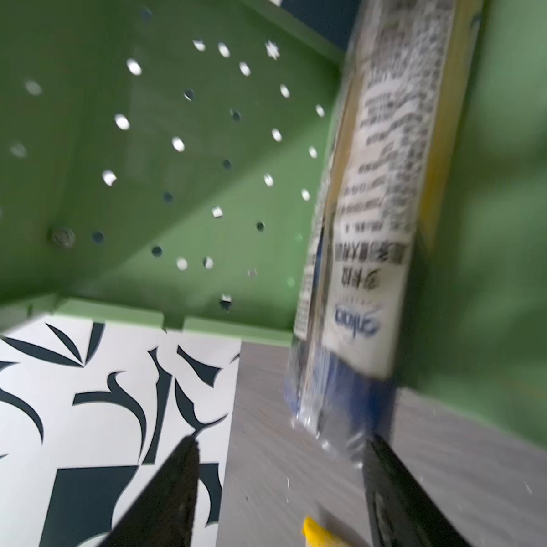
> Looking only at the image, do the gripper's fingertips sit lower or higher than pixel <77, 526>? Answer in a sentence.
In the image, the gripper's fingertips appear higher than pixel <77, 526>.
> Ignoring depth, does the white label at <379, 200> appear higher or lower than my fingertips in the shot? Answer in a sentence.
The white label at <379, 200> is higher in the shot.
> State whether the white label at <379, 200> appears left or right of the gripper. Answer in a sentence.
To line up with the white label at <379, 200>, the gripper must shift right.
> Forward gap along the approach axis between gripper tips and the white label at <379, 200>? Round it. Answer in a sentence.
Ignoring sideways offset, the white label at <379, 200> is ahead of the fingertips along the approach axis by 6 cm.
